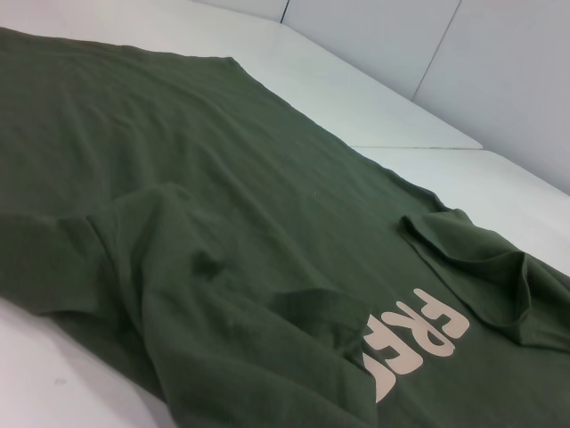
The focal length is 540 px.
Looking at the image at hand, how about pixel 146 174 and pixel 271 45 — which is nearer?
pixel 146 174

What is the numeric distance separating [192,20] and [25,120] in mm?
599

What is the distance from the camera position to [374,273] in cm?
42.0

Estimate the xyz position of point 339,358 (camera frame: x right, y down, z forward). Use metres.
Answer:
(0.031, 0.072, 0.279)

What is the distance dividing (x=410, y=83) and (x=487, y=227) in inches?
20.98

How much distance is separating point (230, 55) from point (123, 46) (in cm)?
20.6

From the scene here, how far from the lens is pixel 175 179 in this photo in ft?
1.428

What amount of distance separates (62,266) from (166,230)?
5.2 cm

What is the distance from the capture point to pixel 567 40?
859 mm

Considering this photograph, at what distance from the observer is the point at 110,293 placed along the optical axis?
0.262m

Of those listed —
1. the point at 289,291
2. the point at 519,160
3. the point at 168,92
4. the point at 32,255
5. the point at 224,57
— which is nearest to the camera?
the point at 32,255

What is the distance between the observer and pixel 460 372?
34.9 centimetres

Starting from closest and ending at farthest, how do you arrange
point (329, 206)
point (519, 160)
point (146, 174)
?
point (146, 174)
point (329, 206)
point (519, 160)

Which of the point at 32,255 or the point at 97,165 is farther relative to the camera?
the point at 97,165

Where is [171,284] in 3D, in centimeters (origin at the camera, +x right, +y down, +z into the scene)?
(-5.4, 3.3, 27.0)

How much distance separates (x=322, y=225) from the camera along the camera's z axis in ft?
1.501

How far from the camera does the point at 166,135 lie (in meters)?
0.502

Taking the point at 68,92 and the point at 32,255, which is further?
the point at 68,92

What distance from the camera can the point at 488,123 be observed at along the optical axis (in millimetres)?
962

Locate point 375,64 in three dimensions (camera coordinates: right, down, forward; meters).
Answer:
(0.195, -0.312, 1.107)

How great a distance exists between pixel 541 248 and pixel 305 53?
24.92 inches

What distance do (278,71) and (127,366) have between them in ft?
2.276

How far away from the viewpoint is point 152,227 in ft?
0.913
